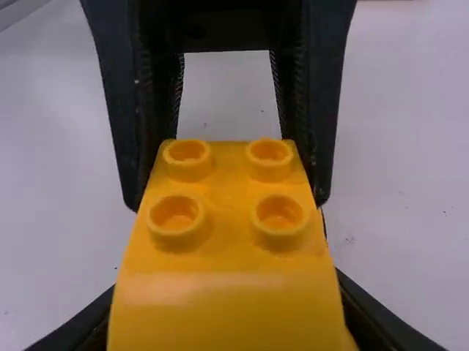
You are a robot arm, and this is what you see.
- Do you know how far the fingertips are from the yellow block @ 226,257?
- 4.2 centimetres.
